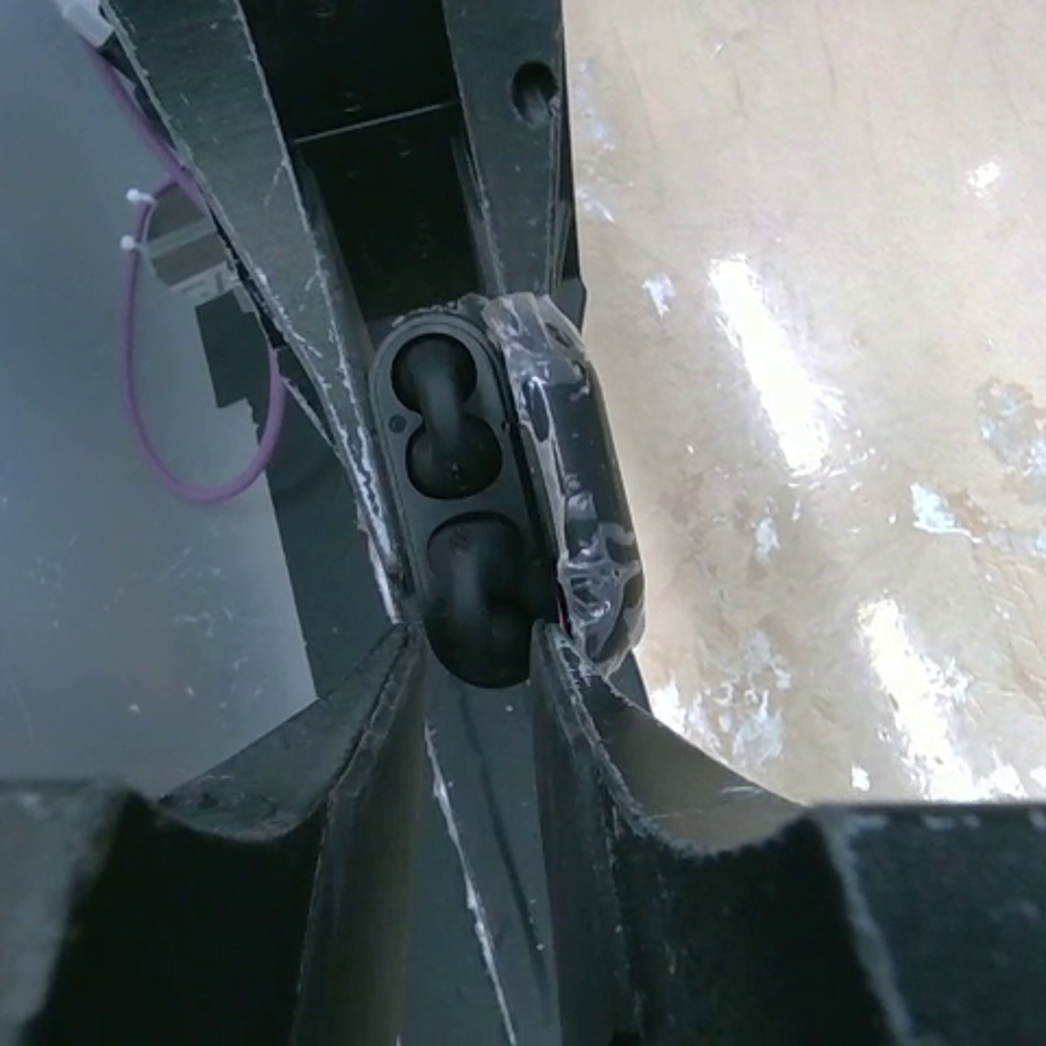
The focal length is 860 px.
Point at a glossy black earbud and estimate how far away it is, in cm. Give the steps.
Location: (471, 572)
Edge pixels: (479, 513), (479, 685)
Apparent size = 685 - 513 = 172 px
Real size ≈ 3.1 cm
Depth = focal length * real size / apparent size = 860 * 3.1 / 172 = 15.5 cm
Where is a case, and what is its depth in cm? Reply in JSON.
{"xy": [397, 469], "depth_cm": 14.8}
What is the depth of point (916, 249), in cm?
38.7
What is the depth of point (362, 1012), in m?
0.08
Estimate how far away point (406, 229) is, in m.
0.18
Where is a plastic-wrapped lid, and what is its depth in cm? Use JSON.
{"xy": [567, 497], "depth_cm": 13.2}
